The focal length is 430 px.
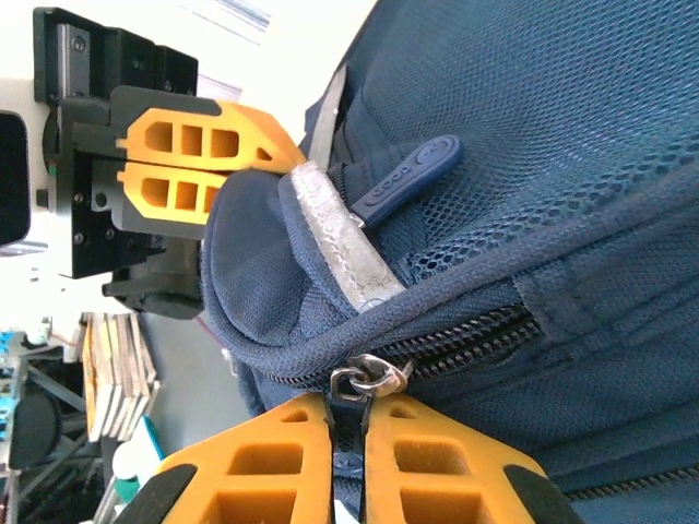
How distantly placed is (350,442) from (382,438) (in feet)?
0.064

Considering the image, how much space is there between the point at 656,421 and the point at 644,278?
0.032m

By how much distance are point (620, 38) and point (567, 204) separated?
4.7 centimetres

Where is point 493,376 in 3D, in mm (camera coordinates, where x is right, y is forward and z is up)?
(29, 88, -24)

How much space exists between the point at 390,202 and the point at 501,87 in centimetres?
4.5

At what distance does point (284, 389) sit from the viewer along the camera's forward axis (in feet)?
0.306

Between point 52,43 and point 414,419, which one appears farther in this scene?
point 52,43

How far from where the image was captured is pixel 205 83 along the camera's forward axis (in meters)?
0.622

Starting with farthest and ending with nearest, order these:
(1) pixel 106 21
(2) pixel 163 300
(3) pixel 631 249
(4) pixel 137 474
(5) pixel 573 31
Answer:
1. (4) pixel 137 474
2. (1) pixel 106 21
3. (2) pixel 163 300
4. (5) pixel 573 31
5. (3) pixel 631 249

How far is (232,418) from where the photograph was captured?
517 mm

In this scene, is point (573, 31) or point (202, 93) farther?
point (202, 93)

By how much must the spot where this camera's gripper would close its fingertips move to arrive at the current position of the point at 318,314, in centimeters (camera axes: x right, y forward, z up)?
(-0.8, -0.4, 2.4)

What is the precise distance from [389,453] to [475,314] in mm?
29

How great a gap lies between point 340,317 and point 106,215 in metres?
0.124

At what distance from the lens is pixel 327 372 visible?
0.280 ft

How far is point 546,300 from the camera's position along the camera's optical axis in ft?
0.249

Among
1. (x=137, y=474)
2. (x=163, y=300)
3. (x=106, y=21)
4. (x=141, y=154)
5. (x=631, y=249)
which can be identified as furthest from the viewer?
(x=137, y=474)

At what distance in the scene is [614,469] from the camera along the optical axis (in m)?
0.092

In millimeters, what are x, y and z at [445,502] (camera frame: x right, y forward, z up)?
(13, 59, -34)

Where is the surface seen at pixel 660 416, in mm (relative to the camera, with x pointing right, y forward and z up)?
(61, 84, -31)

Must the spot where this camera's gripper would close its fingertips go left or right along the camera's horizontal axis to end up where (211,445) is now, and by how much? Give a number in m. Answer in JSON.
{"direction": "left", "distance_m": 0.024}

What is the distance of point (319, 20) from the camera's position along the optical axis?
467 mm

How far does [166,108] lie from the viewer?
0.134 metres

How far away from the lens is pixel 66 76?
151mm

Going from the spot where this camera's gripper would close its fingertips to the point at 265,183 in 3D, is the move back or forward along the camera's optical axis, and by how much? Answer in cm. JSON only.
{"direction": "forward", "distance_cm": 2.9}

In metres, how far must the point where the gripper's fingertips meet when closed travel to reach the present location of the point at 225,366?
0.494
